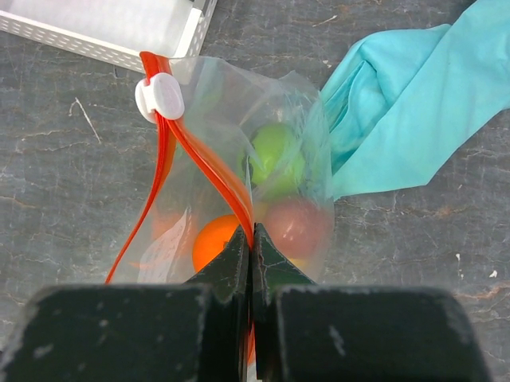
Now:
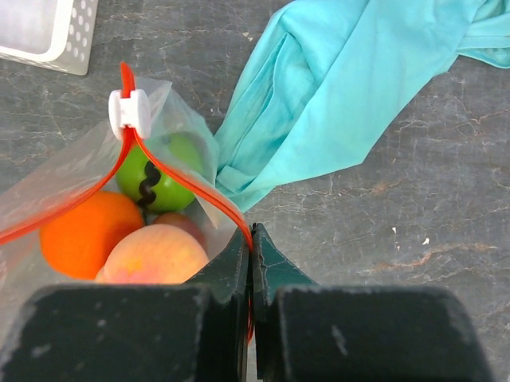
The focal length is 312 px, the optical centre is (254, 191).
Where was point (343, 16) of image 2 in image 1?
[417, 48]
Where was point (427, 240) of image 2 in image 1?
[495, 273]
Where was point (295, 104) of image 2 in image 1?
[366, 123]
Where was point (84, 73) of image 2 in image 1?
[188, 83]
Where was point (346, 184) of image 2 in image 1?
[409, 204]
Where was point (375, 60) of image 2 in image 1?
[446, 87]
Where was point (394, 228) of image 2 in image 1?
[457, 255]
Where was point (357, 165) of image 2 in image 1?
[422, 186]
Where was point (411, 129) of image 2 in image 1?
[479, 158]
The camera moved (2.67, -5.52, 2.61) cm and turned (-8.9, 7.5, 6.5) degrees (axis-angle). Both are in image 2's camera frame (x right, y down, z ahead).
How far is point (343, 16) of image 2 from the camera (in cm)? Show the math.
In image 1: (417, 48)
Lens distortion: small
Without the rotation = (417, 48) rotated by (8.9, -7.5, -6.5) degrees = (360, -22)
Shift in y = -22 - 16 = -38 px
Pixels from centre = -22 - 191 = -213 px
Depth = (focal length * move down - pixels from centre * move ahead) / shift = (312 * (-5.52) - (-213) * 2.61) / (-38) = (-1722.24 - (-555.93)) / (-38) = -1166.31 / (-38) = 30.7 cm
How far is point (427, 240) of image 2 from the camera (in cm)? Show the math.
In image 1: (495, 273)
Lens distortion: small
Without the rotation = (495, 273) rotated by (8.9, -7.5, -6.5) degrees = (436, 196)
Shift in y = 196 - 240 = -44 px
Pixels from centre = 196 - 191 = 5 px
Depth = (focal length * move down - pixels from centre * move ahead) / shift = (312 * (-5.52) - 5 * 2.61) / (-44) = (-1722.24 - 13.05) / (-44) = -1735.29 / (-44) = 39.4 cm
